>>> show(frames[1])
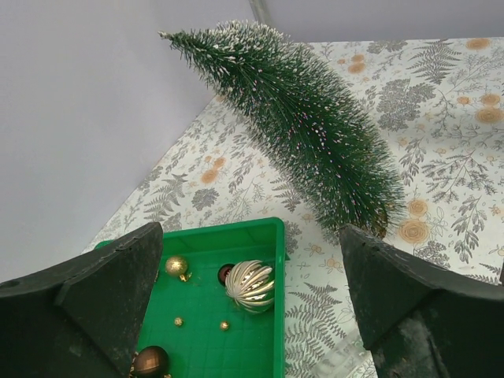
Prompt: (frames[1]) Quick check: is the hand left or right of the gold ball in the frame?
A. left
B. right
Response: B

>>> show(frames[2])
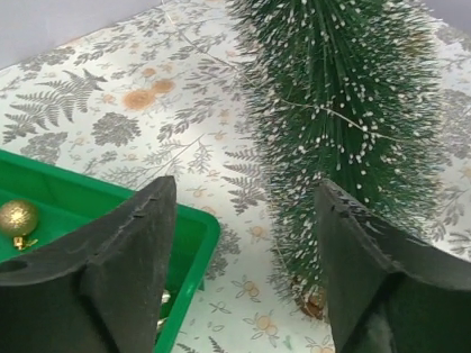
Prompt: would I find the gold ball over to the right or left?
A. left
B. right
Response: A

